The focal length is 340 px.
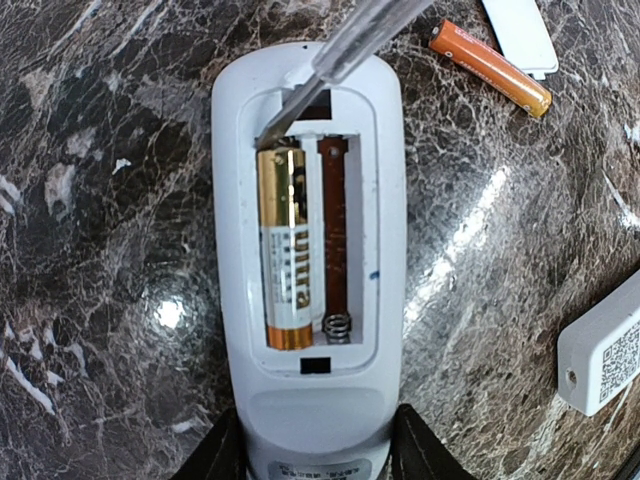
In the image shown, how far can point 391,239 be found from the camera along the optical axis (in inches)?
2.84

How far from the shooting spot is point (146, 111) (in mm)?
82

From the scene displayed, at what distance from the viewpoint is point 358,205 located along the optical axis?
71 millimetres

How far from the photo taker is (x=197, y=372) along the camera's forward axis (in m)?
0.09

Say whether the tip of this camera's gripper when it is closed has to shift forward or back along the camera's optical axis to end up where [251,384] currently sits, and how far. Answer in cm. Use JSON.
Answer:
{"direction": "back", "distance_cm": 1.8}

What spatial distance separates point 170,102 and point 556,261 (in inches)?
5.30

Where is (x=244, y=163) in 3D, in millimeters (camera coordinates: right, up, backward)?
(-14, 16, -68)

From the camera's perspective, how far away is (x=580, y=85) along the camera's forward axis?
0.311 ft

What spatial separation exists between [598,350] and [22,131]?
7.97 inches

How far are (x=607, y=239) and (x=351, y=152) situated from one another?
0.12 meters

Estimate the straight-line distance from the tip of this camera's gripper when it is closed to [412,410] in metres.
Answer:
0.03

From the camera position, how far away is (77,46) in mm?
77

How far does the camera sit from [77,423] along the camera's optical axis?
0.09 meters

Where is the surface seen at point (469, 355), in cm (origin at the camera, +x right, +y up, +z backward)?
(5.2, -3.8, -10.1)

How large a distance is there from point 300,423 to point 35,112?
0.12 meters

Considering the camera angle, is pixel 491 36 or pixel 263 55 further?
pixel 491 36

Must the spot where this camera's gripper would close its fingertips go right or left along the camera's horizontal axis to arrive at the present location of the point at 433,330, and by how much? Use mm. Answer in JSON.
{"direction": "right", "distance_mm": 35}

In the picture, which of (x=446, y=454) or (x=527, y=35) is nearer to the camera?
(x=446, y=454)

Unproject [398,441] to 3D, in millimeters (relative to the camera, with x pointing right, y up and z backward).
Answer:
(24, -55, -81)

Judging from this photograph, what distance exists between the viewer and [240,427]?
0.08 m

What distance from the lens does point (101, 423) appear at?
91mm

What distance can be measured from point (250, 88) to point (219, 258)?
0.122 feet

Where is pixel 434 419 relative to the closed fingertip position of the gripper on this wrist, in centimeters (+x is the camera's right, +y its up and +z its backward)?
(4.0, -0.7, -1.0)

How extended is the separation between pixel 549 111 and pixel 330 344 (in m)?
0.11

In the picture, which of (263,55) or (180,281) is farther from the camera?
(180,281)
